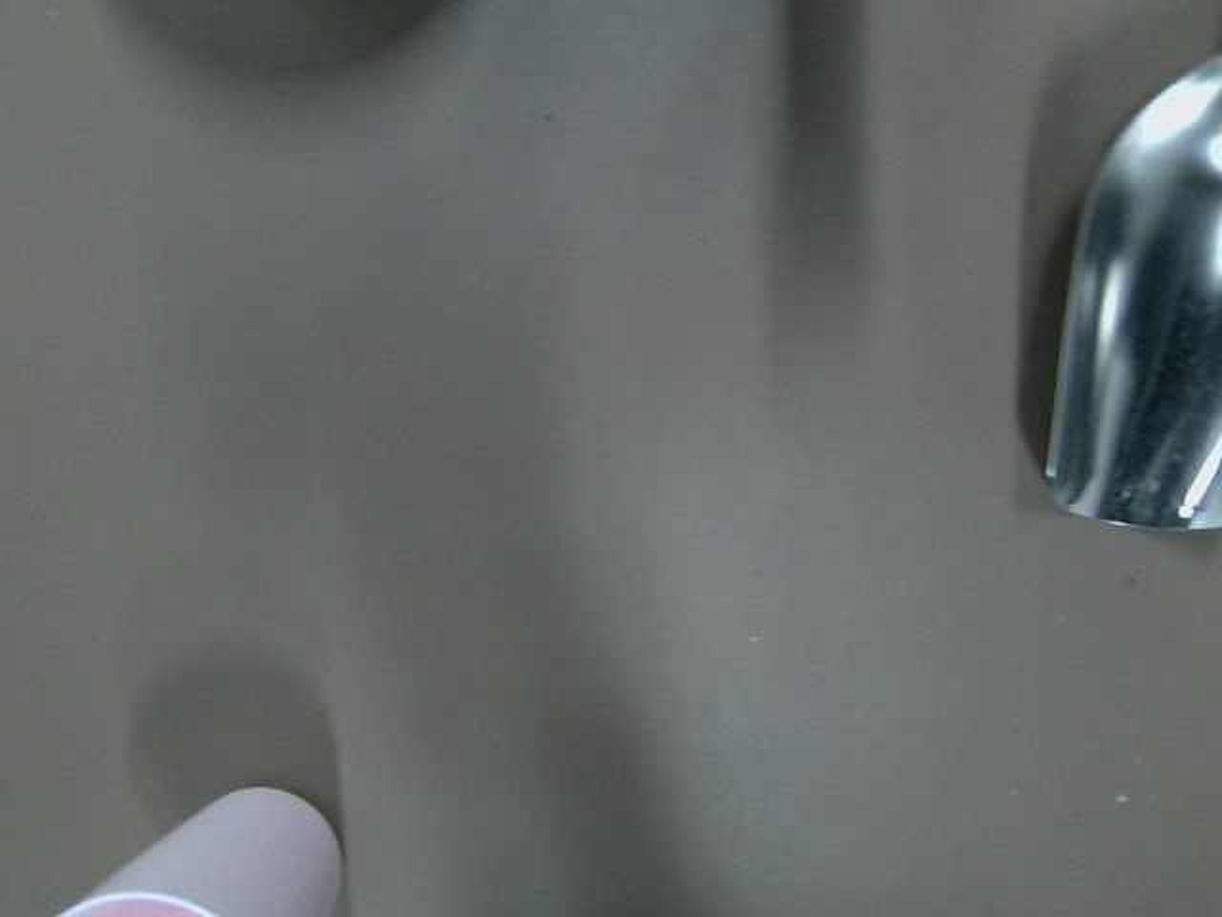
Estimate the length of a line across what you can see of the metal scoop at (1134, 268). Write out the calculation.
True size ~ 12.7 cm
Edge pixels: (1134, 121), (1134, 524)
Size in the image = 524 - 121 = 403 px
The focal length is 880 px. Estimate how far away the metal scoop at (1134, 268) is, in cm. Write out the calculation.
Depth = focal length * true size / size in the image = 880 * 12.7 / 403 = 27.7 cm
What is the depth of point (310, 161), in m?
0.300
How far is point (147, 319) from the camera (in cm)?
31.0
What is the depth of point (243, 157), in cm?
30.1
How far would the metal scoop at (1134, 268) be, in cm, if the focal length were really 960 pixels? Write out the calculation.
Depth = focal length * true size / size in the image = 960 * 12.7 / 403 = 30.3 cm
